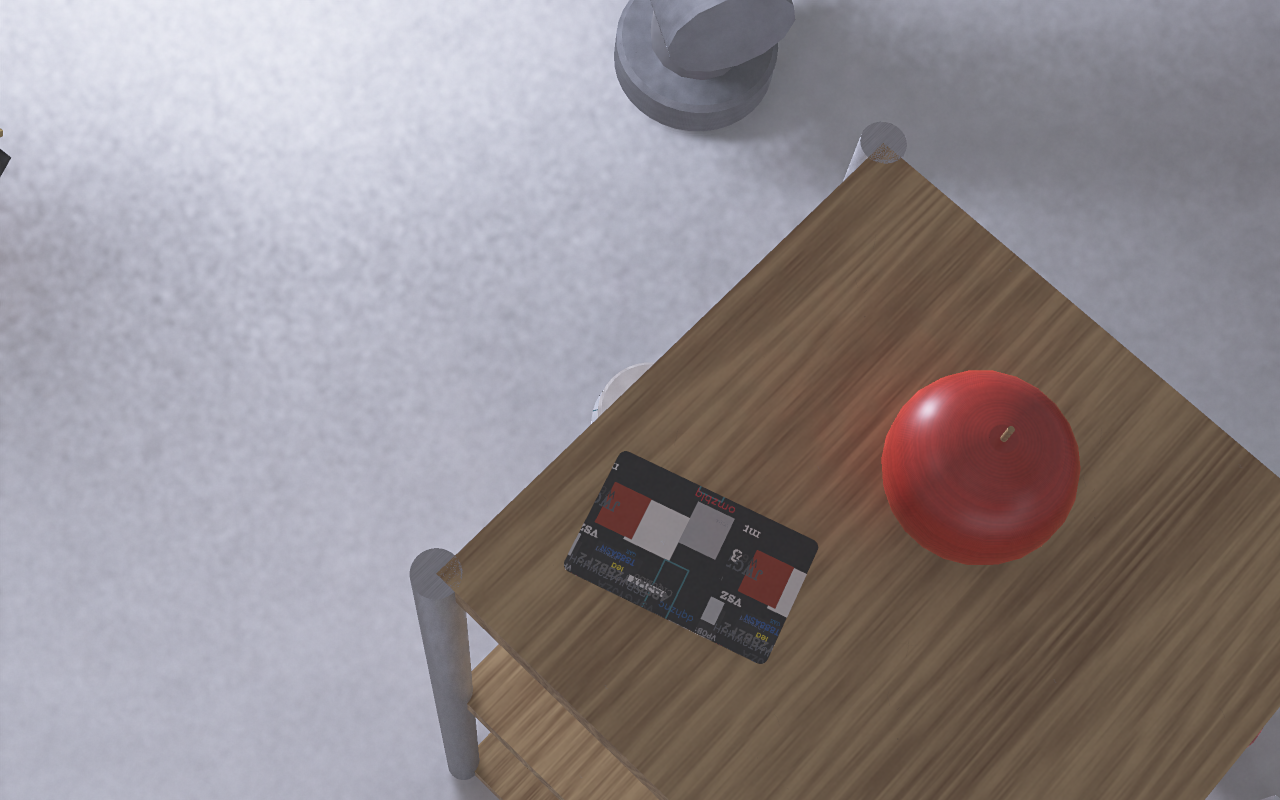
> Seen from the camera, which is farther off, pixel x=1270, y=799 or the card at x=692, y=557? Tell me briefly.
My answer is pixel x=1270, y=799.
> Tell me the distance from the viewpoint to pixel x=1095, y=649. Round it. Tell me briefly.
Close to 0.68 m.
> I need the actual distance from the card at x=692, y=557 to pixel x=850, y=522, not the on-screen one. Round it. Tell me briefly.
Roughly 0.06 m in a straight line.
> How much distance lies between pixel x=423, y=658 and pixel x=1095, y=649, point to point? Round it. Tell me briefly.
Estimated: 0.56 m.
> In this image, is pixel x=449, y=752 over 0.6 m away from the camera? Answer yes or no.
Yes.
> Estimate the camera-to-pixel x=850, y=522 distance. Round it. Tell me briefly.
That's 0.69 m.
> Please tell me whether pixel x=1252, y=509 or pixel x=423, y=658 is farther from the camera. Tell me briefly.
Pixel x=423, y=658, I'd say.
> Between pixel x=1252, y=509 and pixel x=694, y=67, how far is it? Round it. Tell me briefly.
Roughly 0.61 m.
